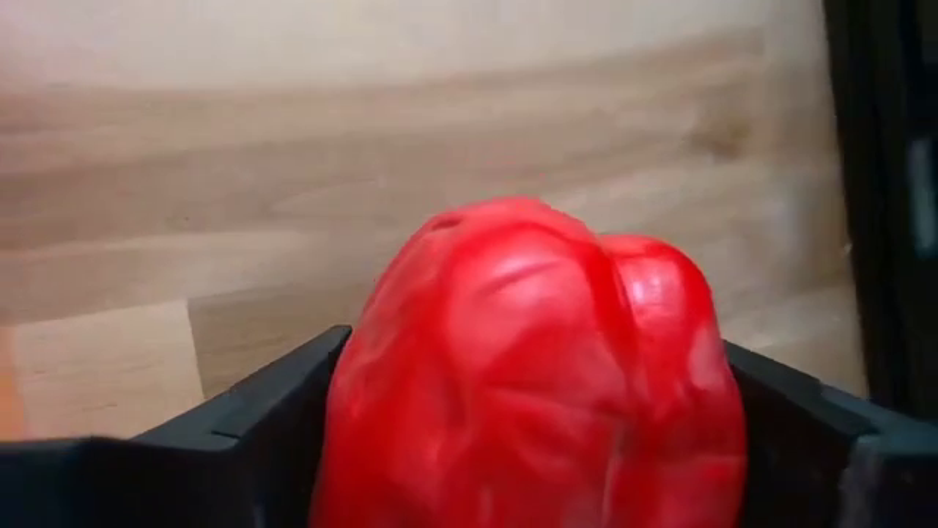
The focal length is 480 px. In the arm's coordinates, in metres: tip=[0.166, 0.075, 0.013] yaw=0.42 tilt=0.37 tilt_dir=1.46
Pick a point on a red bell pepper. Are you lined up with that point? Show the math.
Red bell pepper: pixel (535, 373)
Where the gripper would land: (523, 347)
Offset right in the image ≈ -0.011 m, after correcting for the viewing angle (in raw pixels, the point is right of the landing spot)
Offset up in the image ≈ 0.006 m, after correcting for the viewing angle (in raw pixels, the point is below the landing spot)
Image right, in the arm's axes = (cos(yaw), sin(yaw)) = (cos(0.42), sin(0.42)) = (0.913, 0.408)
Image up, in the arm's axes = (-sin(yaw), cos(yaw)) = (-0.408, 0.913)
Move = offset right * image right + offset up * image up = -0.011 * (0.913, 0.408) + 0.006 * (-0.408, 0.913) = (-0.012, 0.001) m
New position = tip + move = (0.166, 0.075) + (-0.012, 0.001) = (0.154, 0.076) m
Length of the move = sqrt((-0.012)^2 + 0.001^2) = 0.012 m
Lined up (within 0.02 m)? 0.012 < 0.02, so yes
